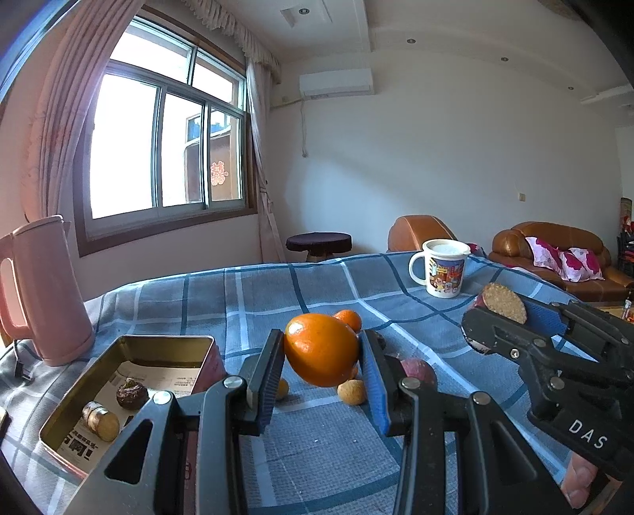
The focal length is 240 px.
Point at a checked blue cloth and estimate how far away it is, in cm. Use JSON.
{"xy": [317, 448], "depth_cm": 16.0}
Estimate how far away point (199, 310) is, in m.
0.375
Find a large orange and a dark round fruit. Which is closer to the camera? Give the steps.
Large orange: pixel (321, 349), depth ≈ 10.3 cm
Dark round fruit: pixel (132, 393), depth ≈ 16.8 cm
Compare the depths: 10.3 < 16.8
Answer: large orange
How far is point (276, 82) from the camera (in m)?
2.202
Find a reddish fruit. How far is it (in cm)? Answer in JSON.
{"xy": [421, 370], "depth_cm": 18.2}
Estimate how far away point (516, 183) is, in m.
1.960
